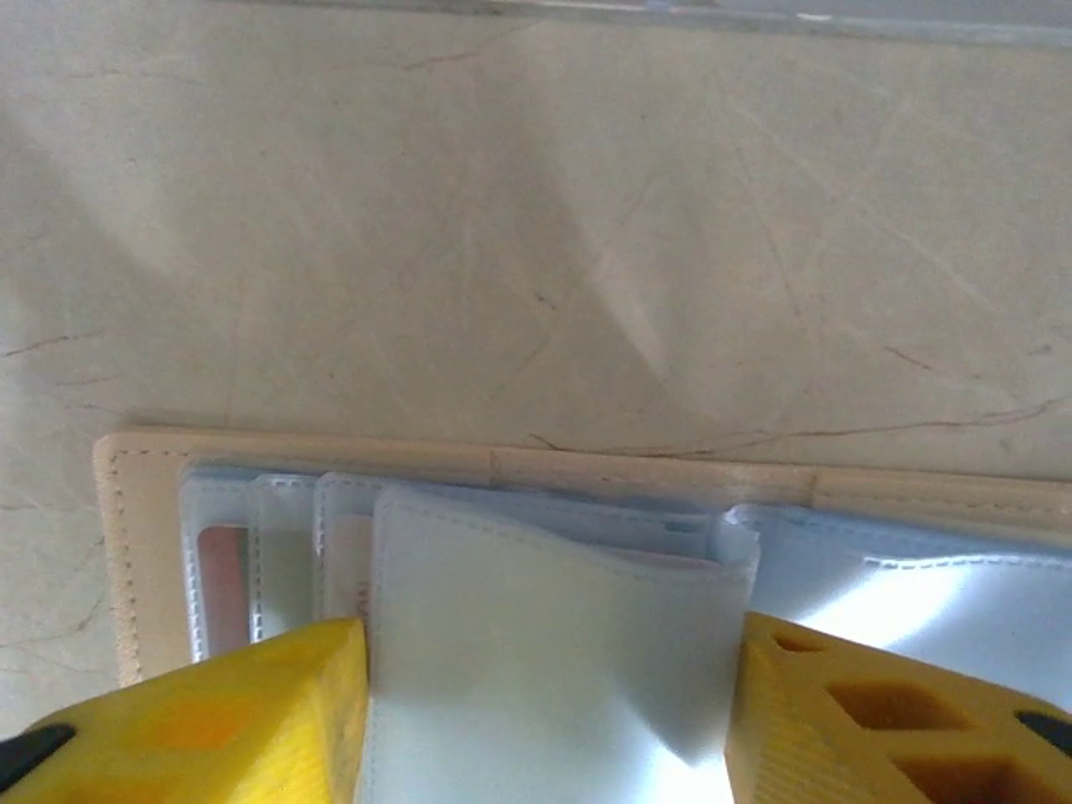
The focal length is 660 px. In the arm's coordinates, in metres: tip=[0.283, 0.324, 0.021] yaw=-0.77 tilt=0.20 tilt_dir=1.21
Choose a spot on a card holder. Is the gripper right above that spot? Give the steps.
Card holder: pixel (553, 572)
Spot straight below the gripper: (538, 652)
Gap right in the image ≈ 0.002 m
Gap up in the image ≈ 0.019 m
Image right, in the arm's axes = (cos(yaw), sin(yaw)) = (cos(-0.77), sin(-0.77)) = (0.718, -0.696)
Image up, in the arm's axes = (-sin(yaw), cos(yaw)) = (0.696, 0.718)
Move = gap right * image right + gap up * image up = 0.002 * (0.718, -0.696) + 0.019 * (0.696, 0.718) = (0.015, 0.012) m
New position = tip + move = (0.283, 0.324) + (0.015, 0.012) = (0.298, 0.336) m
Length of the move = sqrt(0.015^2 + 0.012^2) = 0.019 m
Lined up (within 0.02 m)? 0.019 < 0.02, so yes
